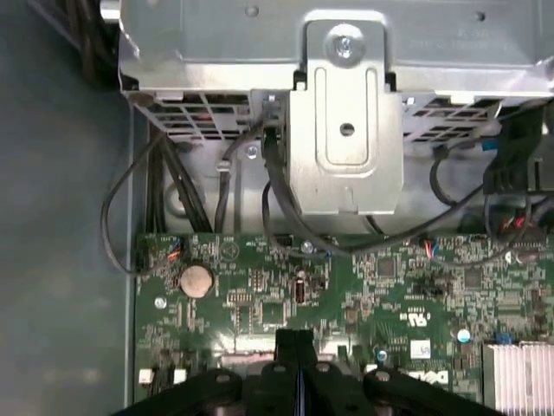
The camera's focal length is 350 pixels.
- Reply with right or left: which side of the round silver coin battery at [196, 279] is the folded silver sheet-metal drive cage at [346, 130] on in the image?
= right
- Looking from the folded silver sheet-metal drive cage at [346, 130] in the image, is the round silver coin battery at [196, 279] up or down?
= down
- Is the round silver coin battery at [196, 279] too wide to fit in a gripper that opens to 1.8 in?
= no
